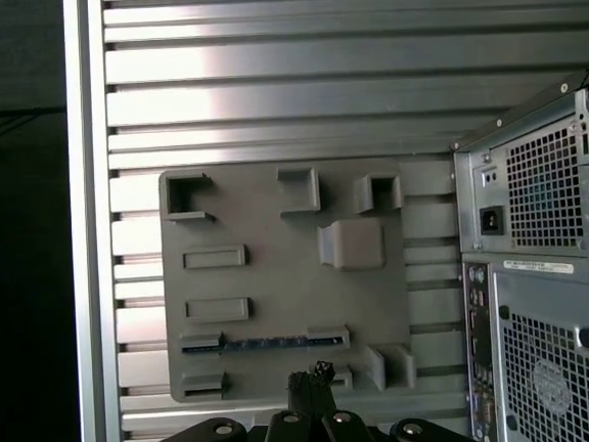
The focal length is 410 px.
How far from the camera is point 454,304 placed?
0.38 meters

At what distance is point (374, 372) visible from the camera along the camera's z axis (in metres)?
0.34

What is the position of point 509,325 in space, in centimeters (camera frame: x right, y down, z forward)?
(15.7, 7.7, 29.7)

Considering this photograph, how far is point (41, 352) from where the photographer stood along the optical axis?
1143 mm

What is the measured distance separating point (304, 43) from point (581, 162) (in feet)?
0.84

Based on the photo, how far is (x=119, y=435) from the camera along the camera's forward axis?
35.5 cm

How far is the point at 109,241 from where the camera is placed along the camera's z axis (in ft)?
1.20

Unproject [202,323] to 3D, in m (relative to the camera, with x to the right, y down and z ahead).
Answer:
(-0.082, 0.092, 0.356)

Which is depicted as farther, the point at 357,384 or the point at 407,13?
the point at 407,13

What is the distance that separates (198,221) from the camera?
0.36m

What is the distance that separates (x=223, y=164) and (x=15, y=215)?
1094 millimetres

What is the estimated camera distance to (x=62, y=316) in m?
1.15

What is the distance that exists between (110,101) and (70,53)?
60mm

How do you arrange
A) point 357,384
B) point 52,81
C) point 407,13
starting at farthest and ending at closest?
1. point 52,81
2. point 407,13
3. point 357,384

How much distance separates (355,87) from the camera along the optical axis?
38.4 cm

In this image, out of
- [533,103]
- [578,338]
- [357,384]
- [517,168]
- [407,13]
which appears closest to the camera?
[578,338]

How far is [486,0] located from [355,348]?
13.85 inches

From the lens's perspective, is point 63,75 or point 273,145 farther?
point 63,75

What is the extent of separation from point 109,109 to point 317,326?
0.28 meters

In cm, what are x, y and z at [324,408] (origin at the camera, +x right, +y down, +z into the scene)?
(1.0, 6.1, 13.1)

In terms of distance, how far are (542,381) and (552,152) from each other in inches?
5.86

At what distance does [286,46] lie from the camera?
383 mm

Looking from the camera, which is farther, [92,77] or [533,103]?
[92,77]
